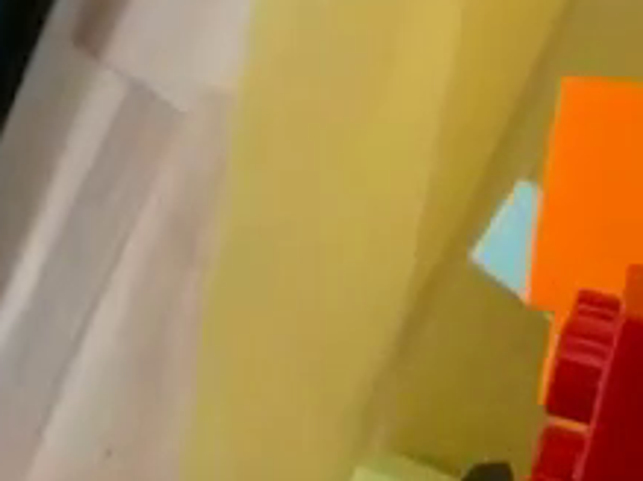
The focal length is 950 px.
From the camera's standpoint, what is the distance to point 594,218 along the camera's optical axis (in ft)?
0.49

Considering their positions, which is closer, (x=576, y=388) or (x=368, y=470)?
(x=576, y=388)

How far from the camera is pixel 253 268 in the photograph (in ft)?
0.85

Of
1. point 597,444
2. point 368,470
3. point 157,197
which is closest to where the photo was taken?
point 597,444

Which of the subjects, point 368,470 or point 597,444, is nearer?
point 597,444

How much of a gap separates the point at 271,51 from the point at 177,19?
3.1 centimetres

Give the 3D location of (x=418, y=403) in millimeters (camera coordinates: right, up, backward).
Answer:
(24, -40, -234)

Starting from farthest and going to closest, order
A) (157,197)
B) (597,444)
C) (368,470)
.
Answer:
(157,197), (368,470), (597,444)

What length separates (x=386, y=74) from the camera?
0.24 meters

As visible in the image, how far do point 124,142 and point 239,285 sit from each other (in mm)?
54

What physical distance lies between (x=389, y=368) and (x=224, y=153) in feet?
0.24

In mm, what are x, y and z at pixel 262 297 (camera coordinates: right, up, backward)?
(-14, -15, -257)

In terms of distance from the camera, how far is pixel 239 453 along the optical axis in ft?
0.85

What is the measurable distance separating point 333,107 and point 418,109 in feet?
0.08

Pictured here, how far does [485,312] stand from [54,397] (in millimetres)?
135

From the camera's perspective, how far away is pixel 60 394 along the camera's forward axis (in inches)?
11.44

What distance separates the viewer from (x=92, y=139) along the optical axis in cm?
28.7

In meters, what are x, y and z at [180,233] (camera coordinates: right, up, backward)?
(-0.036, 0.001, -0.271)

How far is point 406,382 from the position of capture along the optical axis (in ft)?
0.77

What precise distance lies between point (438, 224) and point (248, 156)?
5.7 centimetres

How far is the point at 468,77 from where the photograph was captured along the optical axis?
23.1 cm

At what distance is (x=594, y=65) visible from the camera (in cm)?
21.5

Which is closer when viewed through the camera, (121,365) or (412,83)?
(412,83)
